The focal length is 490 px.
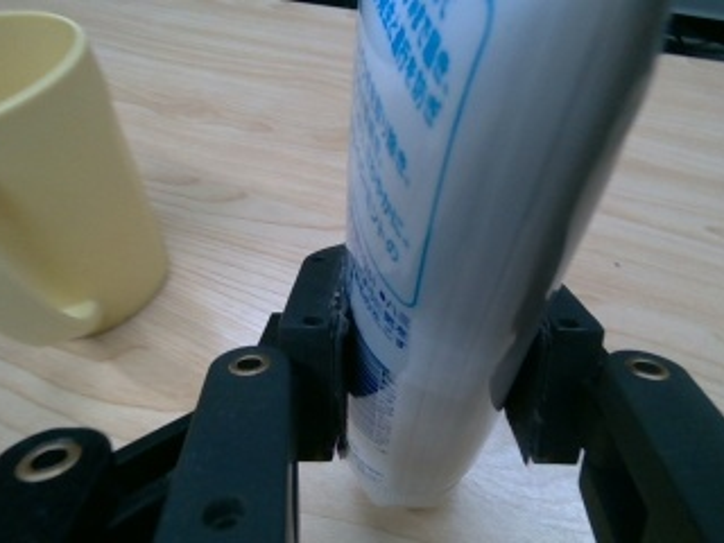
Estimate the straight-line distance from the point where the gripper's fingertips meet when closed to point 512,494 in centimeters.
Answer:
8.6

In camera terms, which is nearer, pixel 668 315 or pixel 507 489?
pixel 507 489

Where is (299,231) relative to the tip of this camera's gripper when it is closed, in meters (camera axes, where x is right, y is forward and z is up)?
(-0.043, 0.130, 0.026)

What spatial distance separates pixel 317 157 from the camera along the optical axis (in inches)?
11.07

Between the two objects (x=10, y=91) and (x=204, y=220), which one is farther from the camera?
(x=204, y=220)

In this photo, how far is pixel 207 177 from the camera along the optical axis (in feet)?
0.907

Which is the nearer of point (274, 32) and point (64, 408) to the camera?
point (64, 408)

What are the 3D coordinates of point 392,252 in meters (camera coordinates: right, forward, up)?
(0.004, 0.062, 0.002)

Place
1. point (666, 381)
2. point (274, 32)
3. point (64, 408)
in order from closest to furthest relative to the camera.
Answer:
point (666, 381), point (64, 408), point (274, 32)

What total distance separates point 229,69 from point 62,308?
0.814 feet

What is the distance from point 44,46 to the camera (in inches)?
7.45

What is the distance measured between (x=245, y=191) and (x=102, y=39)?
254 millimetres

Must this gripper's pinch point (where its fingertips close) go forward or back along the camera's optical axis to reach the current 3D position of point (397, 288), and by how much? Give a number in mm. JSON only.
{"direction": "back", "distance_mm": 48}

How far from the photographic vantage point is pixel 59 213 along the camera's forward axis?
6.45 inches

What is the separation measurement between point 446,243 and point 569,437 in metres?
0.044

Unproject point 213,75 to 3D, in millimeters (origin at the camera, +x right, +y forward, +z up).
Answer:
(-105, 353, 140)

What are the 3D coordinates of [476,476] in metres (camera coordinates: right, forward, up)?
(0.038, 0.160, -0.067)

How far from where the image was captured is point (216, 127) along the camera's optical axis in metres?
0.309

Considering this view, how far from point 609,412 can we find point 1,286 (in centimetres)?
15.1

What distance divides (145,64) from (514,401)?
389 mm

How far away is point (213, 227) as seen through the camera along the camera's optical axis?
0.249 meters

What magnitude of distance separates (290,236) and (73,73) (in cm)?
11.2

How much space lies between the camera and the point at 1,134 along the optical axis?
0.139m

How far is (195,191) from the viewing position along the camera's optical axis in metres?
0.269

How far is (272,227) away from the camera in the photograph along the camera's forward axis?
0.246 m

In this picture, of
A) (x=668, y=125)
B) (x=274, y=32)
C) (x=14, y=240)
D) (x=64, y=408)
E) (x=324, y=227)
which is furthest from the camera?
(x=274, y=32)

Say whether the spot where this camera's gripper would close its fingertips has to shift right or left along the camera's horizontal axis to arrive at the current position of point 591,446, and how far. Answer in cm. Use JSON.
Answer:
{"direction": "right", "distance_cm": 2.2}
